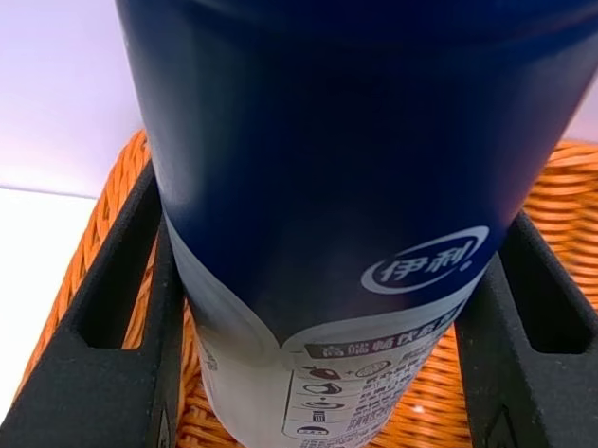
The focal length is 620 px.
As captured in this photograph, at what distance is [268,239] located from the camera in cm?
10.1

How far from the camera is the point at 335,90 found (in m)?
0.074

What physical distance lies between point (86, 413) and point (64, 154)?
26.2cm

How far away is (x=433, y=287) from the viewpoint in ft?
0.375

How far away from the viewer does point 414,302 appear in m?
0.117

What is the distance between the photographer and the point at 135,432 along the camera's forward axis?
10.3cm

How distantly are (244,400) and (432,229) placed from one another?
8.6 centimetres

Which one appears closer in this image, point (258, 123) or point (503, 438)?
point (258, 123)

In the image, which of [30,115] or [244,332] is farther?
[30,115]

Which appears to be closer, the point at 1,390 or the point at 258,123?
the point at 258,123

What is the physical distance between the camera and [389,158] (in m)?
0.082

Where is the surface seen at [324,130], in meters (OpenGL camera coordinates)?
(0.003, 0.012, -0.079)

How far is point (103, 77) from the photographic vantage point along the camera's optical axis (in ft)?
0.928

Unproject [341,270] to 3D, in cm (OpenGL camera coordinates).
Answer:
(0.7, -0.8, -10.4)

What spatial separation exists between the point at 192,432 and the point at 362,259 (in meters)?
0.195

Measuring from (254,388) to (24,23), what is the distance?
201 mm

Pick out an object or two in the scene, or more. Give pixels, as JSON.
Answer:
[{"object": "bottle", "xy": [364, 126]}]

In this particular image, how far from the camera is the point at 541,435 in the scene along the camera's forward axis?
107 millimetres
